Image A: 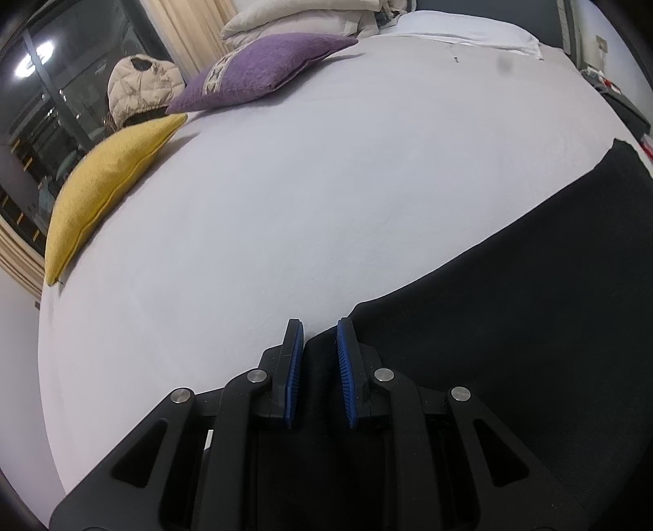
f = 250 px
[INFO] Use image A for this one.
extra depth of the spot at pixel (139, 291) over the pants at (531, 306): 4.1 inches
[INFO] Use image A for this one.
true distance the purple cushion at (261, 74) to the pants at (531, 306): 20.8 inches
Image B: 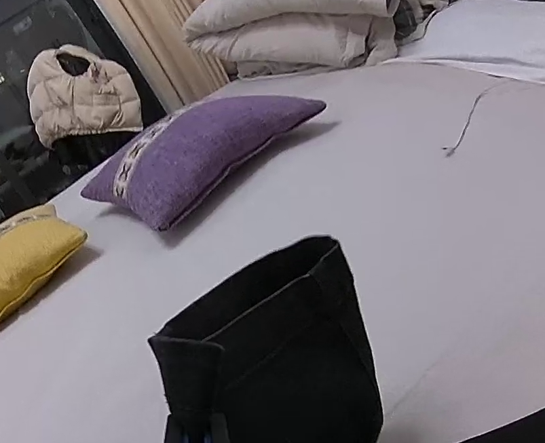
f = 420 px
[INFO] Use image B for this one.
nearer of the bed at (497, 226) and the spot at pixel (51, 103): the bed at (497, 226)
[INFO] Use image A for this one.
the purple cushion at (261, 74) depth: 14.8 inches
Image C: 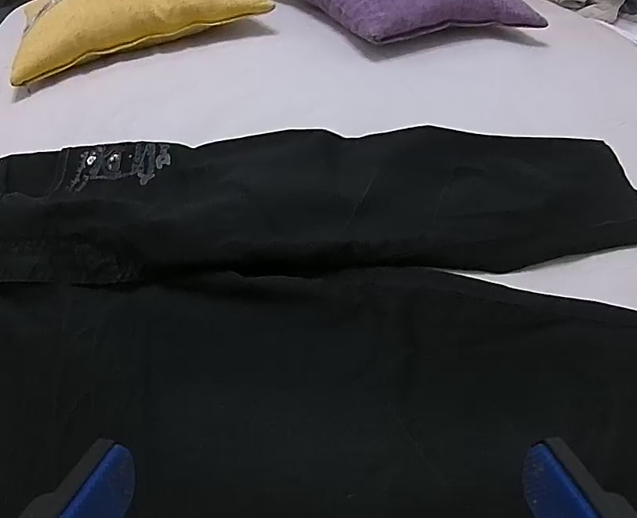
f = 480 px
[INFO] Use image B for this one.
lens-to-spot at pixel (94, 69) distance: 73.0 inches
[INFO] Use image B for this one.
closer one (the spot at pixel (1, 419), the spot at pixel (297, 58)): the spot at pixel (1, 419)
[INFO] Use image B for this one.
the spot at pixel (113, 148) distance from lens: 76.9 inches
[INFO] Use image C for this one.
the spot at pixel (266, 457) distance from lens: 10.8 inches
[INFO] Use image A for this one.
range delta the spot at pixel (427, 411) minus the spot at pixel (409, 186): -4.5 inches
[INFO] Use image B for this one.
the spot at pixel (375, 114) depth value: 31.4 inches
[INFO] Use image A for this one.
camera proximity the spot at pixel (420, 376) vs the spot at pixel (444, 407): the spot at pixel (444, 407)
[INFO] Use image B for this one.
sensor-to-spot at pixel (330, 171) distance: 25.8 inches
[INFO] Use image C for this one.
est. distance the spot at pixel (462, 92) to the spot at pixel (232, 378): 20.2 inches
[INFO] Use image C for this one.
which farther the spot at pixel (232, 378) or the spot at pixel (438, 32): the spot at pixel (438, 32)
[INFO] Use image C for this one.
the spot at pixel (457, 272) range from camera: 15.3 inches
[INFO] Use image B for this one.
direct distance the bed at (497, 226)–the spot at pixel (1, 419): 25.6 inches
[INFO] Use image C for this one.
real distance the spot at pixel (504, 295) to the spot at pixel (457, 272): 1.8 inches
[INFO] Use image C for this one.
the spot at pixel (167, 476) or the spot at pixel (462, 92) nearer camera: the spot at pixel (167, 476)
